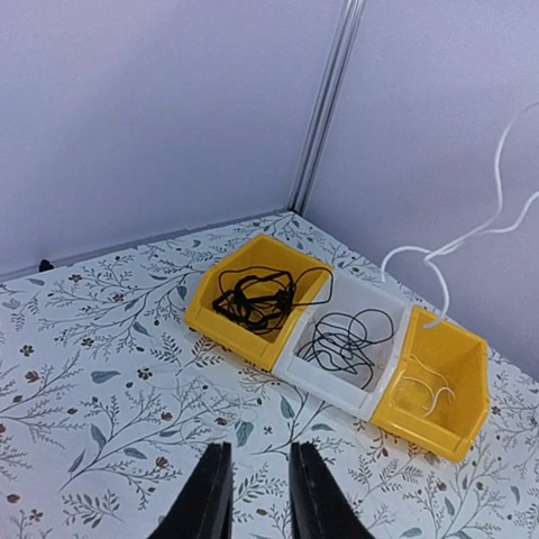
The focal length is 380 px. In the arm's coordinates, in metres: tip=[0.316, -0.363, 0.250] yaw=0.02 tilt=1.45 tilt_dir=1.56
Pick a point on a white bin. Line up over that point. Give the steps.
White bin: pixel (376, 303)
Going straight down, the gripper lands: below the image
Gap right in the image ≈ 0.205 m
Gap up in the image ≈ 0.344 m
Image right, in the arm's axes = (cos(yaw), sin(yaw)) = (cos(0.02), sin(0.02)) = (1.000, 0.020)
Image up, in the arm's axes = (-sin(yaw), cos(yaw)) = (-0.020, 1.000)
Move = gap right × image right + gap up × image up = 0.205 × (1.000, 0.020) + 0.344 × (-0.020, 1.000) = (0.198, 0.348) m
Target = tip + move = (0.316, -0.363) + (0.198, 0.348) = (0.514, -0.015) m
Distance to move = √(0.198² + 0.348²) = 0.400 m
Lined up already (within 0.02 m)? 0.400 ≥ 0.02, so no
